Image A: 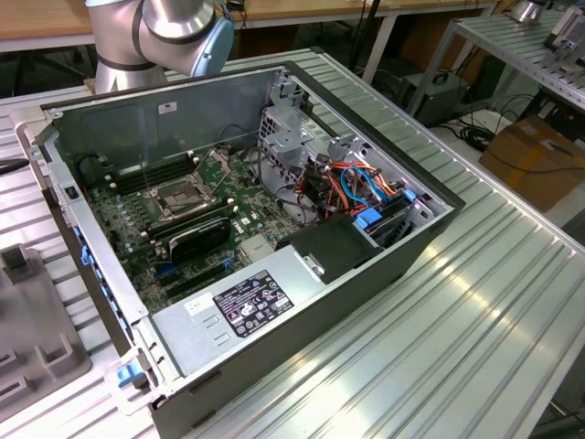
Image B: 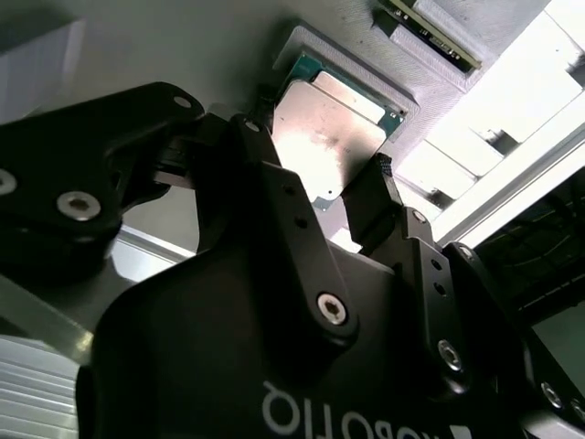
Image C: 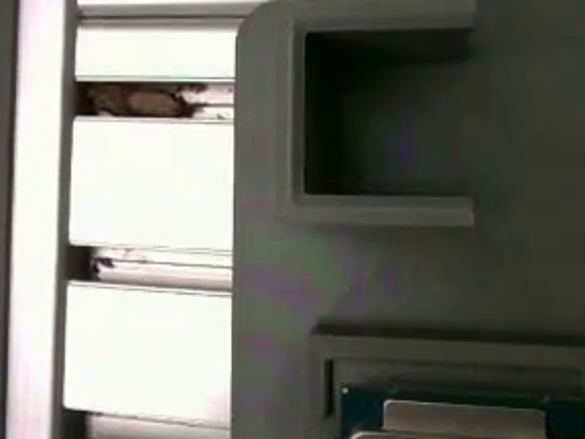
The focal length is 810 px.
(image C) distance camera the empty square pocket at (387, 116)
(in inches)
6.8 inches
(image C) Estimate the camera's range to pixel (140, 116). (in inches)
7.4 inches
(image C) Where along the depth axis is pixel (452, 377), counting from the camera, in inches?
6.5 inches
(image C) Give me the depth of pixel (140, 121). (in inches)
7.3 inches
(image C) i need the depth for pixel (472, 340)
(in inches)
6.5 inches
